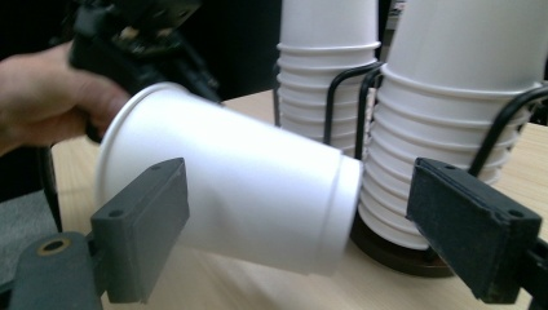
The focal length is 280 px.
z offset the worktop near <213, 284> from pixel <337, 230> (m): 0.082
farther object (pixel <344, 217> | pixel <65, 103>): pixel <65, 103>
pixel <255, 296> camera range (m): 0.188
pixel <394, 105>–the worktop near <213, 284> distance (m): 0.172
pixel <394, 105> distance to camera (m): 0.176
